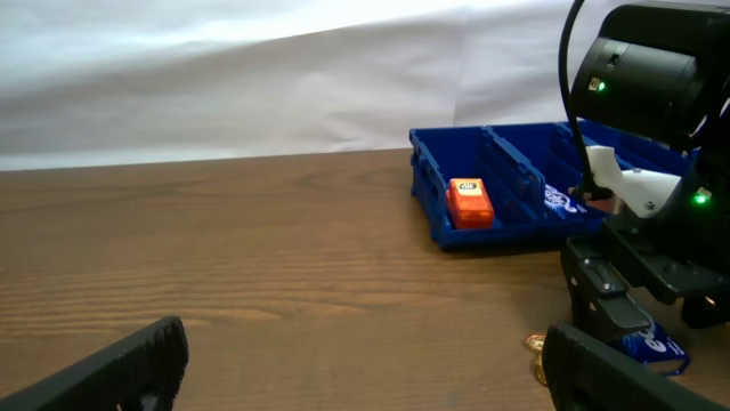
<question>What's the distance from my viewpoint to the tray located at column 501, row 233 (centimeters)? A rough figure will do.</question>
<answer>37 cm or so.</answer>
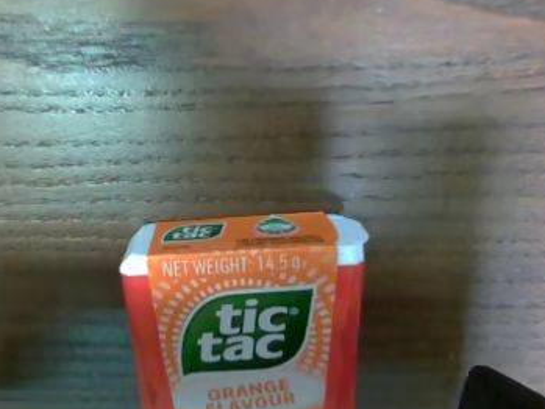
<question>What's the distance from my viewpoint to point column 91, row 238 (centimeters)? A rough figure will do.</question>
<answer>9 cm or so.</answer>
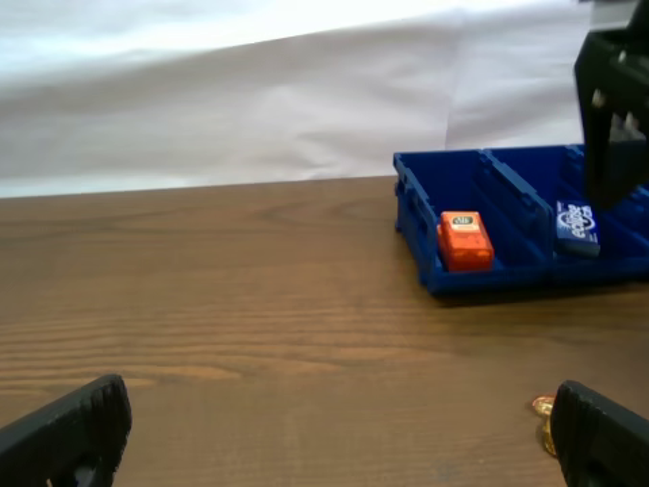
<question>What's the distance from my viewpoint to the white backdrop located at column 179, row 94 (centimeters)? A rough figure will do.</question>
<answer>55 cm or so.</answer>
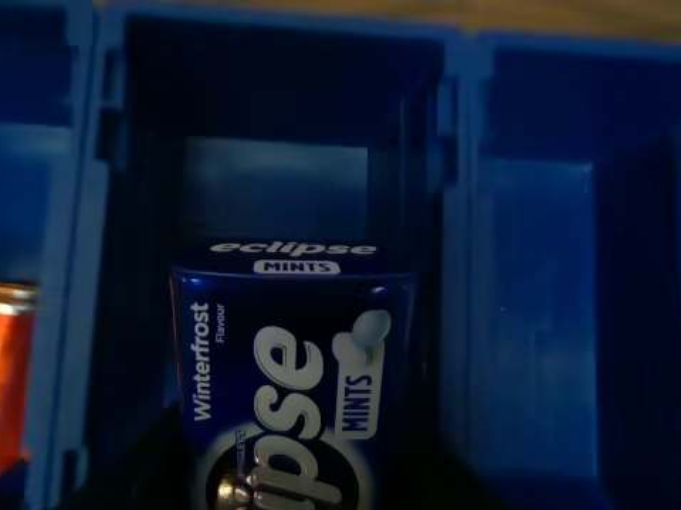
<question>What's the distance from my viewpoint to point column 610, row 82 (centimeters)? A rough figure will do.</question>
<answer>15 cm or so.</answer>
